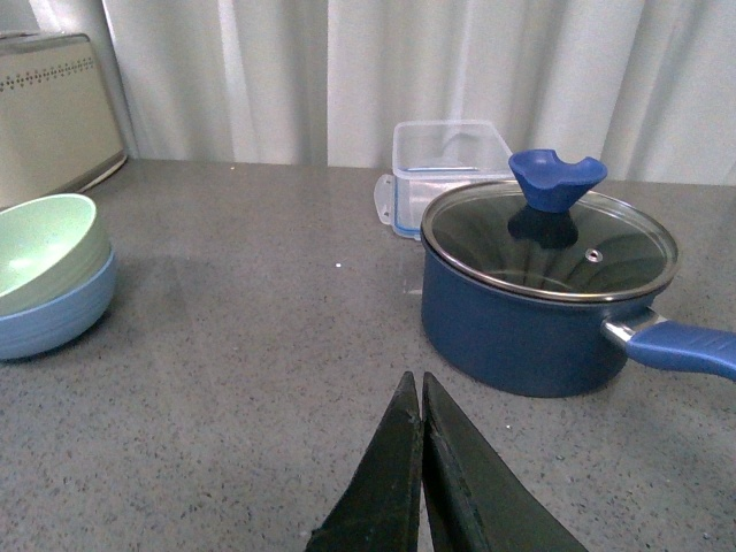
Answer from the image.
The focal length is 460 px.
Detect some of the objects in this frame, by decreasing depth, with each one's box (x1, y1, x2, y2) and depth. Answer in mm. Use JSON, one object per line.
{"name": "clear plastic container", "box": [374, 120, 514, 239], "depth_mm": 670}
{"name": "beige toaster", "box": [0, 32, 126, 209], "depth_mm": 569}
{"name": "light green bowl", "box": [0, 193, 110, 316], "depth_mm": 391}
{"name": "blue bowl", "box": [0, 252, 117, 361], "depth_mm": 321}
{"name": "blue pot", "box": [422, 184, 736, 397], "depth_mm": 269}

